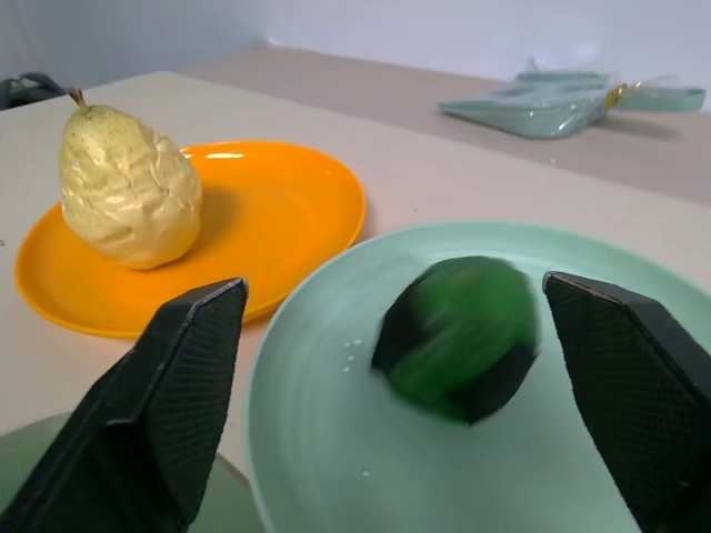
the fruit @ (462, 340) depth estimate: 139mm
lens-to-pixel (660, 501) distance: 64mm
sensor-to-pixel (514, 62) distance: 473mm
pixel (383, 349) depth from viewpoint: 161mm
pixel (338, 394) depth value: 168mm
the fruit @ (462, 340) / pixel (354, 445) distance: 53mm
